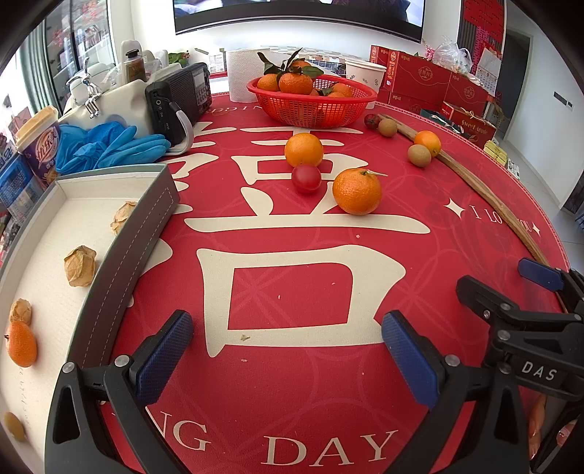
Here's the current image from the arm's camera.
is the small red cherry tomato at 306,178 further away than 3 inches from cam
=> yep
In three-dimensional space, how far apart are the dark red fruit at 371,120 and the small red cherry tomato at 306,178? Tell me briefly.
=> approx 6.7 inches
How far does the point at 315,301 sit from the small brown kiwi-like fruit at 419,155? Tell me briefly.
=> It's about 7.5 inches.
